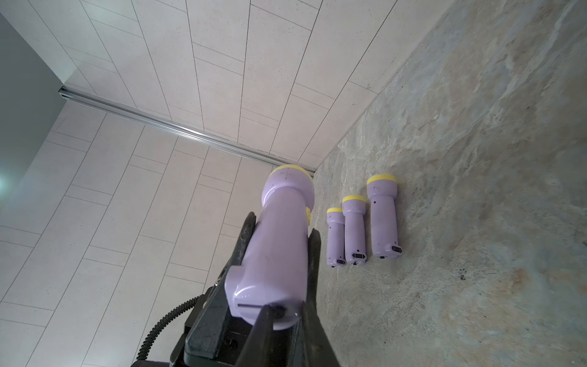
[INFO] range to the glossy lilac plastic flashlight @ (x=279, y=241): 0.115 metres.
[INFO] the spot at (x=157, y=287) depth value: 0.628 metres.
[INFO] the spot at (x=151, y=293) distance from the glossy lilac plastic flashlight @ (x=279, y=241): 0.692 metres.
